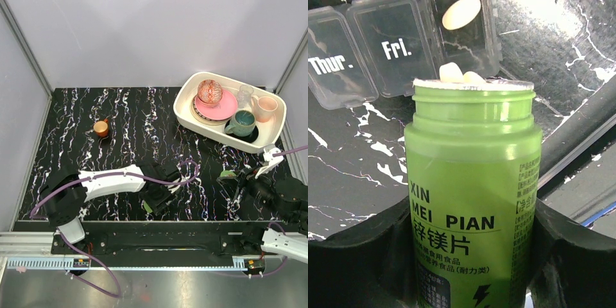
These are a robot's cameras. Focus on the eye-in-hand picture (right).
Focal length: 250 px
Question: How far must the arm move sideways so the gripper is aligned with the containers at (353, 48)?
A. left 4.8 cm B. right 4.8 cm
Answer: A

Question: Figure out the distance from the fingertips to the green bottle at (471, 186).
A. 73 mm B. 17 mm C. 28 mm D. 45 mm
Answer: A

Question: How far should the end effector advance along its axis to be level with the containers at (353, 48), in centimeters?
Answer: 1.7 cm

